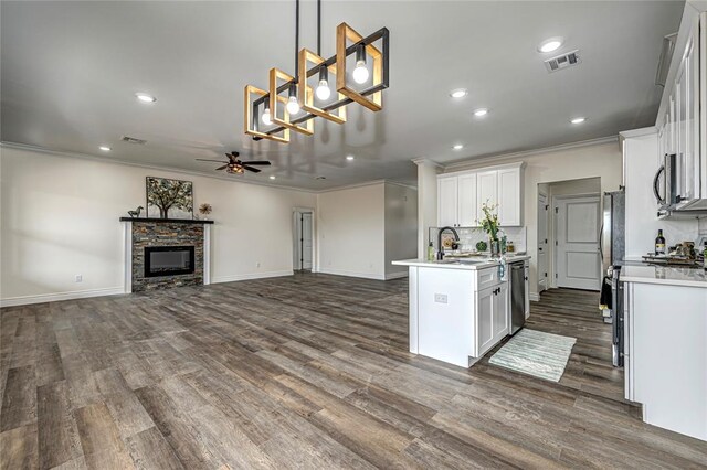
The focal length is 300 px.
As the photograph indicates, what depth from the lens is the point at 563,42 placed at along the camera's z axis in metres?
2.38

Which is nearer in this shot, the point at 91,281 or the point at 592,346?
the point at 592,346

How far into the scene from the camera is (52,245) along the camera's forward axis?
17.6 ft

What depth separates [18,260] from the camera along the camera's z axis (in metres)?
5.05

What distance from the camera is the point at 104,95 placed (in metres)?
3.28

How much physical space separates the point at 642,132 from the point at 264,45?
4.01 metres

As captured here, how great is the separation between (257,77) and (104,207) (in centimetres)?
518

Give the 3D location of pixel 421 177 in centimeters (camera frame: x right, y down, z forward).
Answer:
(138, -118, 602)

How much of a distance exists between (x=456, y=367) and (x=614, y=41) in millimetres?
2994

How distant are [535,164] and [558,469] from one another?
5.11m

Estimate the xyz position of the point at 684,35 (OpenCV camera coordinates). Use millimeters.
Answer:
(2078, -1253, 1865)

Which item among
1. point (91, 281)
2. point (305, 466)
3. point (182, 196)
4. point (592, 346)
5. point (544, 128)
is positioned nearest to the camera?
point (305, 466)

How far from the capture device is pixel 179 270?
6.89 meters

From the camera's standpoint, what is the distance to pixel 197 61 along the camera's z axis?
264 cm

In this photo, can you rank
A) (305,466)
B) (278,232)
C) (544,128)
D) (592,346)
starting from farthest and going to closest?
(278,232) > (544,128) > (592,346) > (305,466)

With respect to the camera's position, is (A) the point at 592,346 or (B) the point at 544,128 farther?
(B) the point at 544,128

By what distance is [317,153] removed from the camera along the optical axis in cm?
557

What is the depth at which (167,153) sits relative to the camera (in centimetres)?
556

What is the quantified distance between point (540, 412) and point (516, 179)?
162 inches

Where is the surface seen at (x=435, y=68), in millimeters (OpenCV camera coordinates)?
(768, -1552, 2771)

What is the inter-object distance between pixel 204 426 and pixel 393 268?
6883 millimetres

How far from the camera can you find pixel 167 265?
22.1 ft
